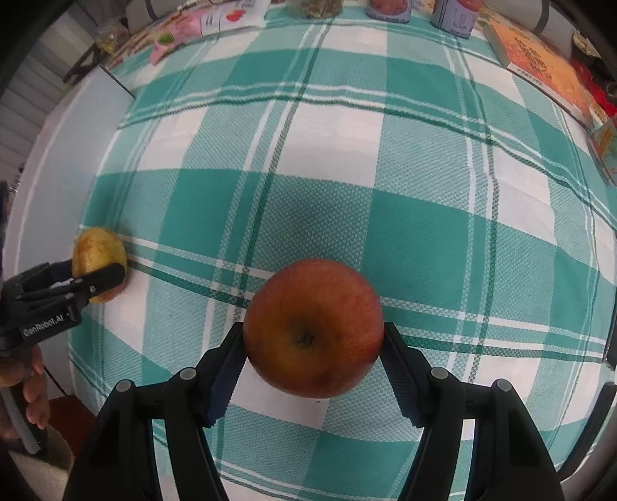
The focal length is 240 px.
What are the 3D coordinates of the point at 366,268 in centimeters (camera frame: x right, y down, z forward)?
(3.5, 0.2, 15.1)

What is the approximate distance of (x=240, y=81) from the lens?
0.618 feet

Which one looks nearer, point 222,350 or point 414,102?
point 222,350

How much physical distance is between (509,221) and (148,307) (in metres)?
0.313

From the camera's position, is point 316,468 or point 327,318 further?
point 316,468

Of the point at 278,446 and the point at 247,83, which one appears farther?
the point at 247,83

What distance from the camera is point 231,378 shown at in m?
0.082

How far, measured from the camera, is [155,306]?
0.561 ft

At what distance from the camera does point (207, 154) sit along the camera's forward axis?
7.09 inches

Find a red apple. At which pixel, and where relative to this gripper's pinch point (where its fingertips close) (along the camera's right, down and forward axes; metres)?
[313, 328], offset (0.000, -0.013, -0.042)

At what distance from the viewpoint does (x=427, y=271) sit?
0.477 ft

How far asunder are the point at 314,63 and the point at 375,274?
221mm

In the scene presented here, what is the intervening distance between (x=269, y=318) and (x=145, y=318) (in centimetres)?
15.8

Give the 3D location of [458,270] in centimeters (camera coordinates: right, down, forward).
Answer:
(10.1, 0.4, 14.2)

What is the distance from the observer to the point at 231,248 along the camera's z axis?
166 mm

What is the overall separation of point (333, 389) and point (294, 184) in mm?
136

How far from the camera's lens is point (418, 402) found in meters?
0.061

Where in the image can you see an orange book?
(540, 62)

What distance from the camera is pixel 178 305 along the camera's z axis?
167 millimetres
